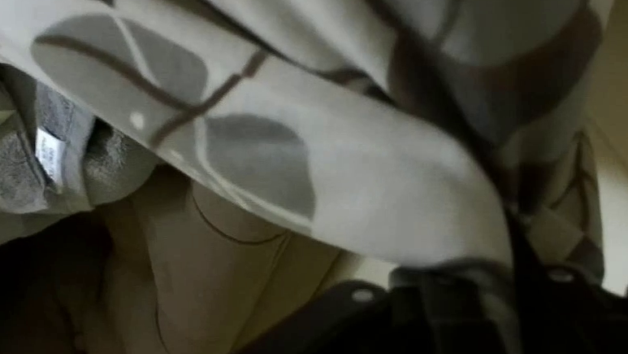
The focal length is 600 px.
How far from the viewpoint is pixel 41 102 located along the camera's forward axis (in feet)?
1.501

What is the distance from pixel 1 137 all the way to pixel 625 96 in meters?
0.441

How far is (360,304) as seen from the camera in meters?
0.115

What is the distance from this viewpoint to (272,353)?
10.3 centimetres

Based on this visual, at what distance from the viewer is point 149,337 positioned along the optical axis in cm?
63.7

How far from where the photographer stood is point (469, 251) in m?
0.127

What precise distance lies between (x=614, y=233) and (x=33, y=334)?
2.026 ft

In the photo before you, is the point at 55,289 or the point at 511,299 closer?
the point at 511,299

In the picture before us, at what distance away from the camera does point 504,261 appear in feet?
0.420

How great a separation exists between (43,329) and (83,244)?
0.336ft

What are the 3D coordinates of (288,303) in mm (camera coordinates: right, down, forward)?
(-25, 132, 628)

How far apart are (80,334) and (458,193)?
0.675 meters

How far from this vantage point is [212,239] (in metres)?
0.509

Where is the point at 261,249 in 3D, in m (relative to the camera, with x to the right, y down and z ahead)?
(-0.044, 0.061, 0.511)

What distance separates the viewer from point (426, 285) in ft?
0.409

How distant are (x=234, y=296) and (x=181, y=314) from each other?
63 mm

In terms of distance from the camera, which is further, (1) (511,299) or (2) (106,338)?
(2) (106,338)

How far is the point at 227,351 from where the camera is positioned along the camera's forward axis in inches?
25.75

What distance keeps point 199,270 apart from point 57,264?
26.3 centimetres

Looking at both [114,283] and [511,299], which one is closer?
[511,299]

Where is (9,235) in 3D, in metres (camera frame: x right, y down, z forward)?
(-0.296, 0.057, 0.612)
